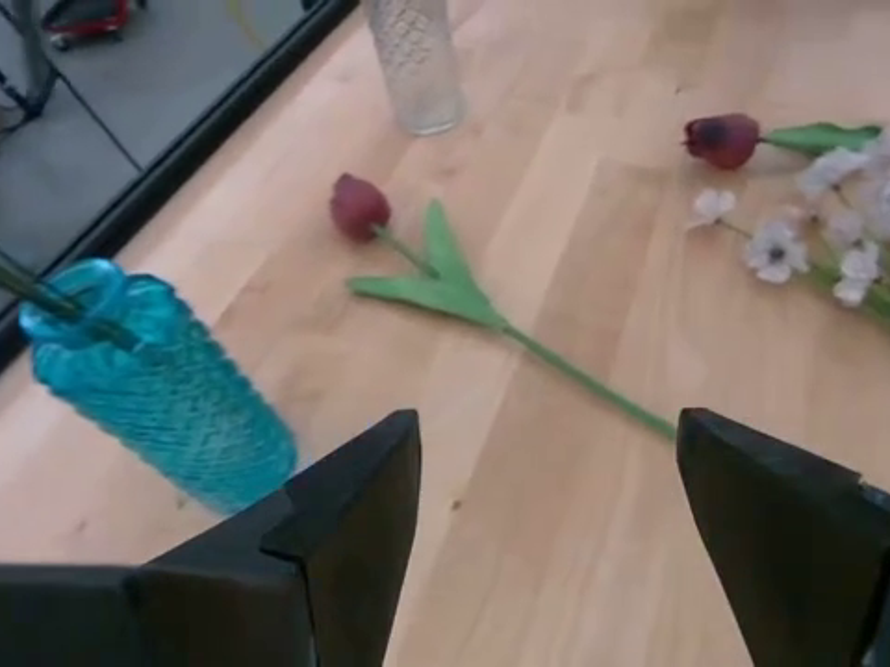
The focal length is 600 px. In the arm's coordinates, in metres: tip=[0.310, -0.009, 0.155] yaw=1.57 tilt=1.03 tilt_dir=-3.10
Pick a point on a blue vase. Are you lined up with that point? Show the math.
Blue vase: at (165, 395)
Where the gripper would land if it went straight down: (549, 646)
Gap right in the image ≈ -0.137 m
Gap up in the image ≈ 0.069 m
Image right, in the arm's axes = (cos(yaw), sin(yaw)) = (cos(1.57), sin(1.57)) = (0.001, 1.000)
Image up, in the arm's axes = (-sin(yaw), cos(yaw)) = (-1.000, 0.001)
Move = gap right × image right + gap up × image up = -0.137 × (0.001, 1.000) + 0.069 × (-1.000, 0.001) = (-0.069, -0.137) m
Target = tip + move = (0.310, -0.009) + (-0.069, -0.137) = (0.241, -0.146) m
Distance to move = √((-0.069)² + (-0.137)²) = 0.153 m
Lined up (within 0.02 m)? 0.153 ≥ 0.02, so no
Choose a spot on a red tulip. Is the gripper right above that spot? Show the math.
Red tulip: at (722, 138)
Where the gripper would land if it went straight down: (549, 646)
Gap right in the image ≈ 0.124 m
Gap up in the image ≈ 0.274 m
Image right, in the arm's axes = (cos(yaw), sin(yaw)) = (cos(1.57), sin(1.57)) = (0.001, 1.000)
Image up, in the arm's axes = (-sin(yaw), cos(yaw)) = (-1.000, 0.001)
Move = gap right × image right + gap up × image up = 0.124 × (0.001, 1.000) + 0.274 × (-1.000, 0.001) = (-0.274, 0.124) m
Target = tip + move = (0.310, -0.009) + (-0.274, 0.124) = (0.036, 0.115) m
Distance to move = √((-0.274)² + 0.124²) = 0.301 m
Lined up (within 0.02 m)? 0.301 ≥ 0.02, so no
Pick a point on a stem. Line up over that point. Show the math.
Stem: at (557, 362)
Where the gripper would land if it went straight down: (549, 646)
Gap right in the image ≈ 0.012 m
Gap up in the image ≈ 0.134 m
Image right, in the arm's axes = (cos(yaw), sin(yaw)) = (cos(1.57), sin(1.57)) = (0.001, 1.000)
Image up, in the arm's axes = (-sin(yaw), cos(yaw)) = (-1.000, 0.001)
Move = gap right × image right + gap up × image up = 0.012 × (0.001, 1.000) + 0.134 × (-1.000, 0.001) = (-0.134, 0.012) m
Target = tip + move = (0.310, -0.009) + (-0.134, 0.012) = (0.176, 0.003) m
Distance to move = √((-0.134)² + 0.012²) = 0.135 m
Lined up before moving (within 0.02 m)? 0.135 ≥ 0.02, so no
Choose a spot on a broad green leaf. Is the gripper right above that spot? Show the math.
Broad green leaf: at (816, 138)
Where the gripper would land if it went straight down: (549, 646)
Gap right in the image ≈ 0.181 m
Gap up in the image ≈ 0.272 m
Image right, in the arm's axes = (cos(yaw), sin(yaw)) = (cos(1.57), sin(1.57)) = (0.001, 1.000)
Image up, in the arm's axes = (-sin(yaw), cos(yaw)) = (-1.000, 0.001)
Move = gap right × image right + gap up × image up = 0.181 × (0.001, 1.000) + 0.272 × (-1.000, 0.001) = (-0.272, 0.181) m
Target = tip + move = (0.310, -0.009) + (-0.272, 0.181) = (0.038, 0.172) m
Distance to move = √((-0.272)² + 0.181²) = 0.327 m
Lined up (within 0.02 m)? 0.327 ≥ 0.02, so no
